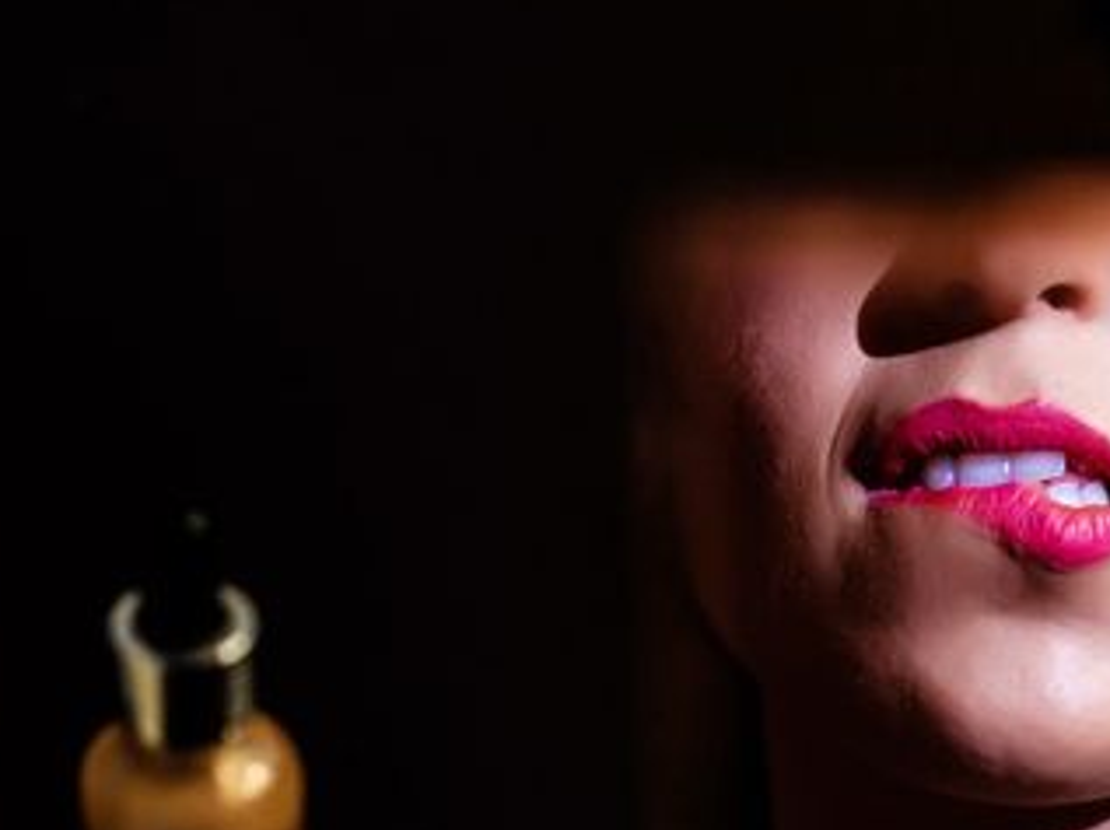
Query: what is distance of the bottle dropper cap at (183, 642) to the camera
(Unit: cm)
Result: 63 centimeters or so.
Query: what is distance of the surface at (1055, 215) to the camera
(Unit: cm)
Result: 68 centimeters or so.
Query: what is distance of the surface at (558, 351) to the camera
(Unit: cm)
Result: 79 centimeters or so.
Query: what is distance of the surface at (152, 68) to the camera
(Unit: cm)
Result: 85 centimeters or so.
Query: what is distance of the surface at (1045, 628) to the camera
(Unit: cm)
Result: 68 centimeters or so.
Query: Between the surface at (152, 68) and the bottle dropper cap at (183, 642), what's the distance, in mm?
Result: Close to 246 millimeters.
